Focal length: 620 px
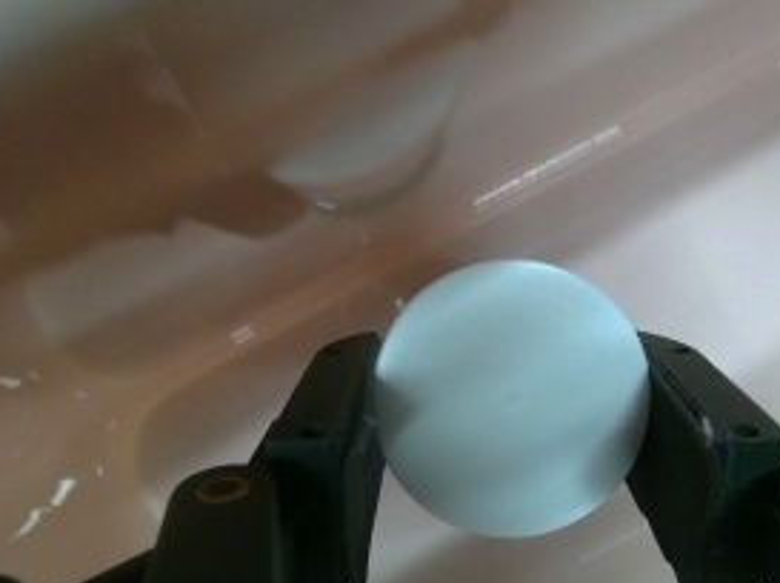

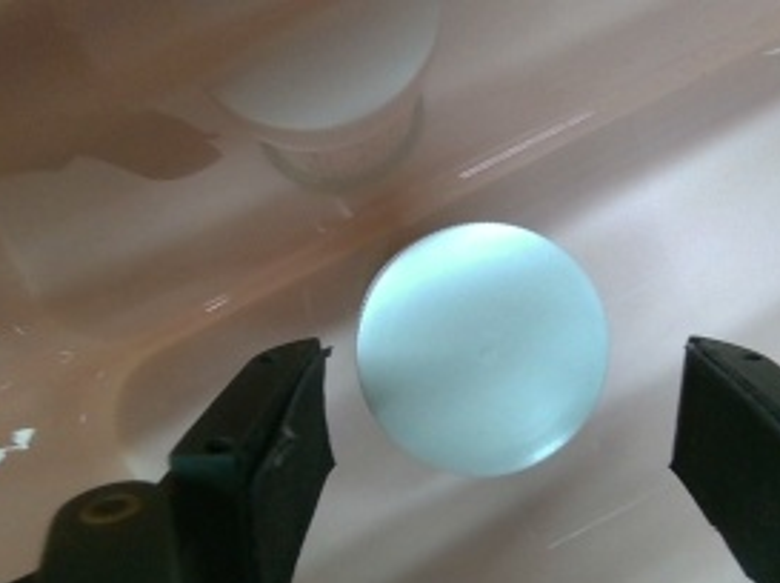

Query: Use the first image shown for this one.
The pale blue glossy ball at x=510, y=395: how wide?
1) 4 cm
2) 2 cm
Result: 1)
